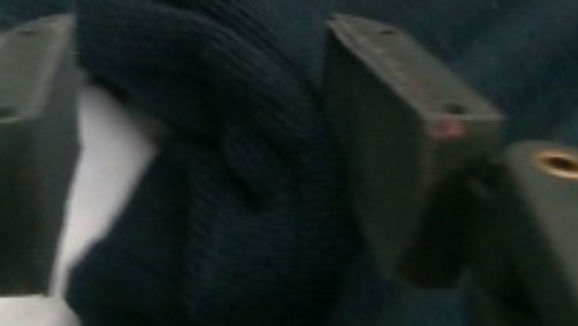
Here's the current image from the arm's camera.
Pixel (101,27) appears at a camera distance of 129mm.
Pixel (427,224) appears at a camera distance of 88mm.
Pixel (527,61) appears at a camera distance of 176mm.
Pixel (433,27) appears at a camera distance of 177mm.
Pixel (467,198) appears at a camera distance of 87mm.
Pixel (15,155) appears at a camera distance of 74mm.
